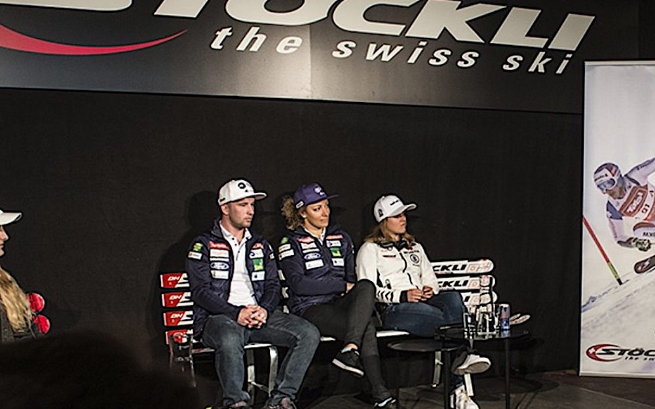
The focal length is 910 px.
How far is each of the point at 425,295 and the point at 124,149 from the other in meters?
1.87

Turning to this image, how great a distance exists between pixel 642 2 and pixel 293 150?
104 inches

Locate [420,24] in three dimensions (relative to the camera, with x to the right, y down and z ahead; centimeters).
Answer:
(57, -109, 554)

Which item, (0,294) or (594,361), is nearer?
(0,294)

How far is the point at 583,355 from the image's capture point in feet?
18.9

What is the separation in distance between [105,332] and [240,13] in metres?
4.77

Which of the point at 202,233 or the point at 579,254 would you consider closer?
the point at 202,233

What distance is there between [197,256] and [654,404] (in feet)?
8.55

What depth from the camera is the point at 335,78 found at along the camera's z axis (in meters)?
5.31

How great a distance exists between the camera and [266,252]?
16.1 feet

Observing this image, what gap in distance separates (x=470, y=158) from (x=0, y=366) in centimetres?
538

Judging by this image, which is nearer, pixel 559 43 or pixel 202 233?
pixel 202 233

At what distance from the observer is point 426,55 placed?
18.2ft

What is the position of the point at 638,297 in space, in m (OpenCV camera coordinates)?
(1.96, 0.59, 5.74)

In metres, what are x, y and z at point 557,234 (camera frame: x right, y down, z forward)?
(1.50, 0.20, 5.95)

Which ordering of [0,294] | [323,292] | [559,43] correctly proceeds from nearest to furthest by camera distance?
[0,294] < [323,292] < [559,43]

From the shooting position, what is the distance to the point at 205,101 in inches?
199

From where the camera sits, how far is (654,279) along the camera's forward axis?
574cm

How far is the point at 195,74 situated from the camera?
499 cm

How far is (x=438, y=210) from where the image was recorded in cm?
564

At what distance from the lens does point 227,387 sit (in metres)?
4.49

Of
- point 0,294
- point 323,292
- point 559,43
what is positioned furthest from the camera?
point 559,43

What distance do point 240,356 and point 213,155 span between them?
1173 millimetres
